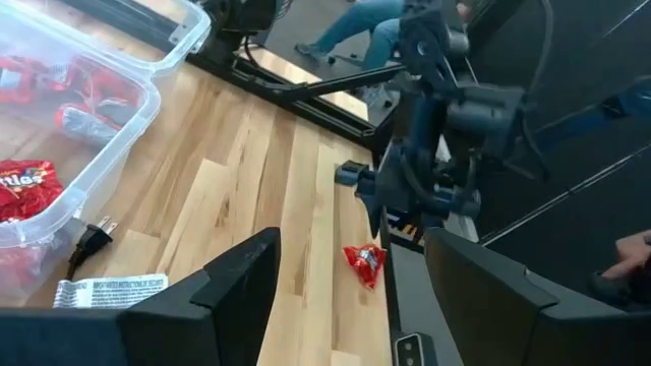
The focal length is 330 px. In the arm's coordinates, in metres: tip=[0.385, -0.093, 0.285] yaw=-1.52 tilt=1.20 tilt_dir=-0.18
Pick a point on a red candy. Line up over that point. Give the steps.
Red candy: at (363, 261)
Where the gripper would land: below the image
Error right in the image ~ 0.208 m
Error up in the image ~ 0.209 m
Image right, in the arm's axes = (cos(yaw), sin(yaw)) = (cos(-1.52), sin(-1.52)) = (0.051, -0.999)
Image up, in the arm's axes = (-sin(yaw), cos(yaw)) = (0.999, 0.051)
Move = error right * image right + error up * image up = 0.208 * (0.051, -0.999) + 0.209 * (0.999, 0.051) = (0.219, -0.197) m
Goal = tip + move = (0.385, -0.093) + (0.219, -0.197) = (0.604, -0.290) m
Length of the move = sqrt(0.219**2 + (-0.197)**2) = 0.295 m
Lined up before the move (within 0.02 m)? 0.295 >= 0.02, so no
